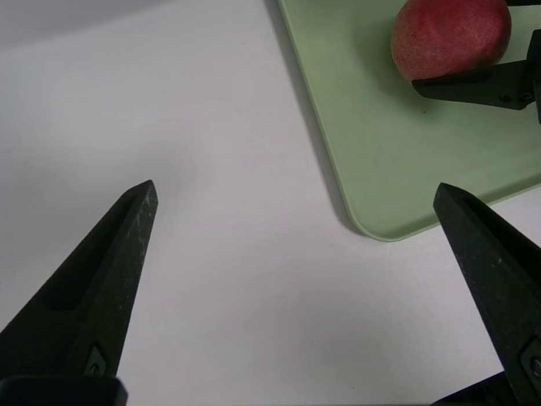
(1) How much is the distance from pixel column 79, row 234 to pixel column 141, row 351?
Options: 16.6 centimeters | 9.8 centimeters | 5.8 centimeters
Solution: 9.8 centimeters
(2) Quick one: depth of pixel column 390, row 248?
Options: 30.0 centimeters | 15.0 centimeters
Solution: 30.0 centimeters
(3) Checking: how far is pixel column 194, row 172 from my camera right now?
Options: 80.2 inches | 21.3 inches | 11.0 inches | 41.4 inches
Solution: 11.0 inches
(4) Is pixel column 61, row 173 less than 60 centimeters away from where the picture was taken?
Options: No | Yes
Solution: Yes
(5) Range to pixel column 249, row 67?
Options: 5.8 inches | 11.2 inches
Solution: 11.2 inches
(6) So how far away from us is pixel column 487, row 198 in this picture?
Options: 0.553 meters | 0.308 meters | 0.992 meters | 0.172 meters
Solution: 0.308 meters
